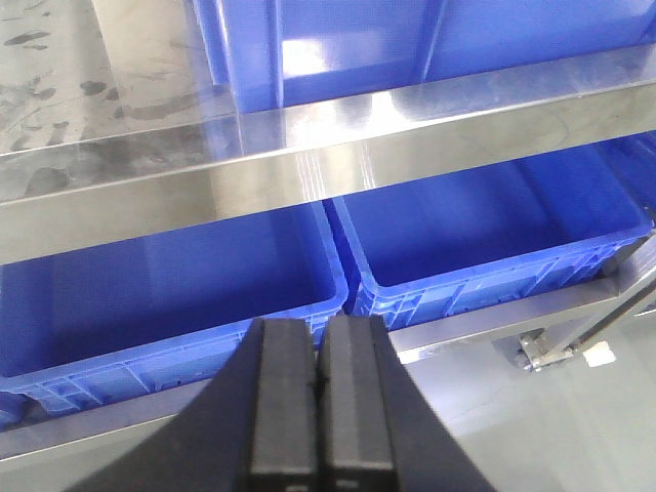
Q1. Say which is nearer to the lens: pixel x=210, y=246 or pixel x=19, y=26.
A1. Pixel x=19, y=26

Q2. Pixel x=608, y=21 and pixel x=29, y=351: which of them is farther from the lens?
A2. Pixel x=29, y=351

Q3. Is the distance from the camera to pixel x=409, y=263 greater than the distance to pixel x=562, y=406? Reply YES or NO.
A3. NO

